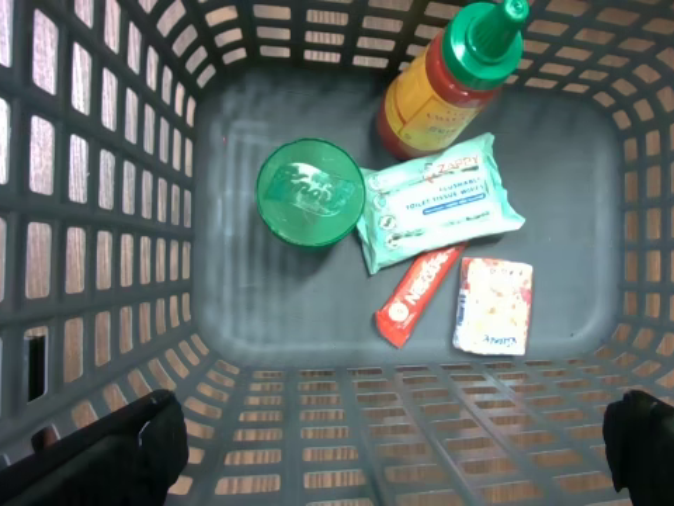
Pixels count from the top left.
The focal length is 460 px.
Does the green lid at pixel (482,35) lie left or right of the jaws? right
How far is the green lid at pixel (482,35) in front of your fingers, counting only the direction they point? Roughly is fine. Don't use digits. seventeen centimetres
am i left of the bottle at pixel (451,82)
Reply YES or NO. YES
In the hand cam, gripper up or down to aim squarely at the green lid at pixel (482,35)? up
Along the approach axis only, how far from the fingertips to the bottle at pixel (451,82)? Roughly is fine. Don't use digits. eighteen centimetres
